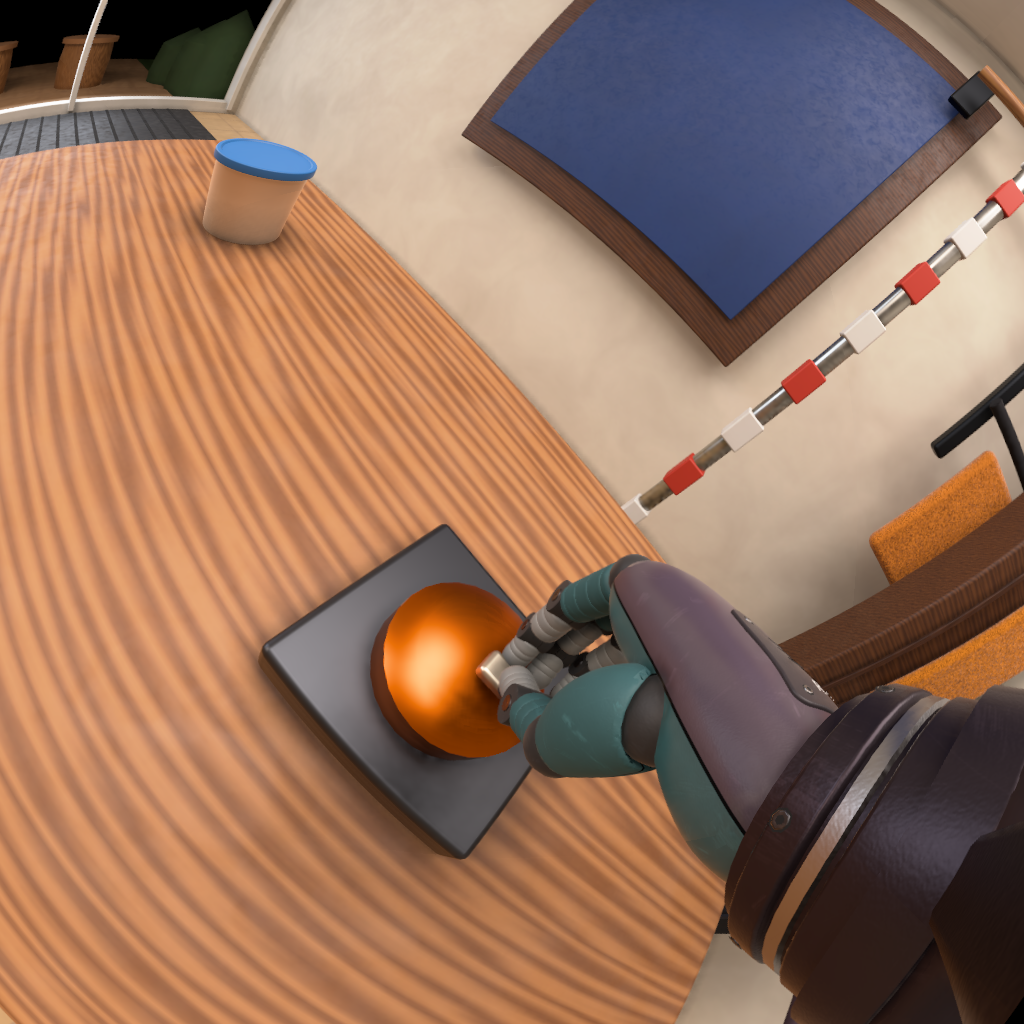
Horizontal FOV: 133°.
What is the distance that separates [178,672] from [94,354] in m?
0.227

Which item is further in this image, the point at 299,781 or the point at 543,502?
the point at 543,502

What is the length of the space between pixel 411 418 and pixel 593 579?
0.803 feet

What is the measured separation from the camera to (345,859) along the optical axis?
0.153 metres

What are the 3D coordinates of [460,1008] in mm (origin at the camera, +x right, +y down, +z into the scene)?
(-27, 262, 123)

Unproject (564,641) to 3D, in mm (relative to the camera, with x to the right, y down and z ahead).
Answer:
(24, 59, 194)

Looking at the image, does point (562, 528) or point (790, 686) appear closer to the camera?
point (790, 686)

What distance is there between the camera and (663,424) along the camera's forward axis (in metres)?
1.795

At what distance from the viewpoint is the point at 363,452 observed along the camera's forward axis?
29.8 cm

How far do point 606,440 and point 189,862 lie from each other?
2001mm

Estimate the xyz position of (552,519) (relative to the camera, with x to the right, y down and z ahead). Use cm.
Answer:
(3.5, 0.7, 38.4)

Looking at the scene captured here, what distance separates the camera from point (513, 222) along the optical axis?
173.5 centimetres

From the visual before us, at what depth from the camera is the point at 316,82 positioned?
1.801m

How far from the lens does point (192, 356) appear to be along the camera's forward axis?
0.244m

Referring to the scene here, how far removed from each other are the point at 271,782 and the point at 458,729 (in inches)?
3.78

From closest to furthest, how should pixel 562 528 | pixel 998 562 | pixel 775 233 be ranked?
1. pixel 562 528
2. pixel 998 562
3. pixel 775 233

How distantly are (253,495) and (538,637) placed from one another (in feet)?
0.597

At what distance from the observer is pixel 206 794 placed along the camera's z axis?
0.441 ft

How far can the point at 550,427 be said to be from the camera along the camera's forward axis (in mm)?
469

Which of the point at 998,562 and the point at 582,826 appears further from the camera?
the point at 998,562

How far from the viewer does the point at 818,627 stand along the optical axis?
130.6 cm

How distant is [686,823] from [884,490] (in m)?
1.988

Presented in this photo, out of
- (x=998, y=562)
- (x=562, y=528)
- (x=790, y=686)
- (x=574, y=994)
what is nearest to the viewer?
(x=790, y=686)
